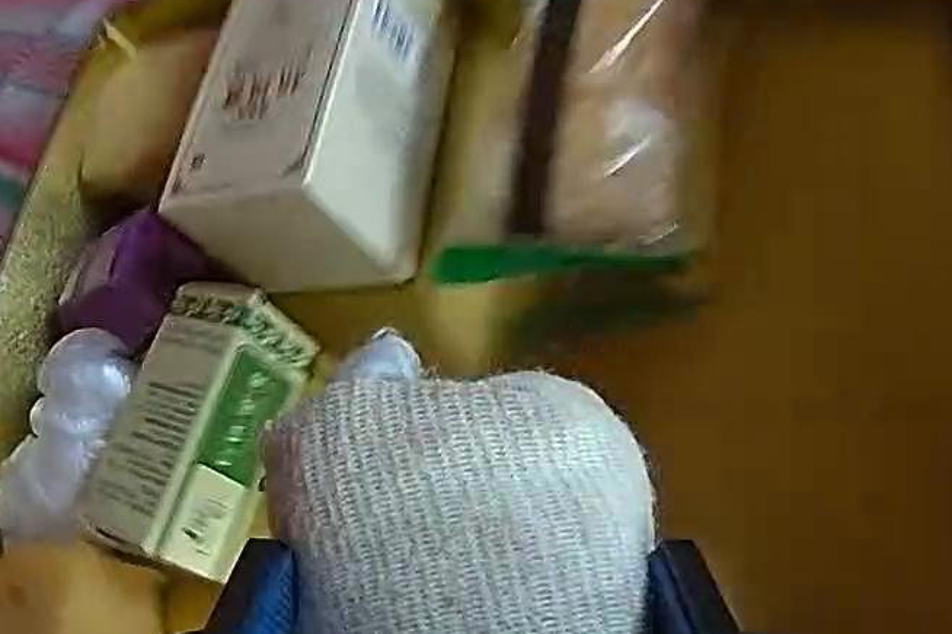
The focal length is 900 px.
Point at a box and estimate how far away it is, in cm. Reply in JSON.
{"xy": [313, 128], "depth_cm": 21.1}
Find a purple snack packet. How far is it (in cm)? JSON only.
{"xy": [127, 272], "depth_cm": 24.5}
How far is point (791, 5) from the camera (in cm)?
22.5
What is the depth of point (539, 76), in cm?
21.3
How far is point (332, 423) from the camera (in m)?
0.117
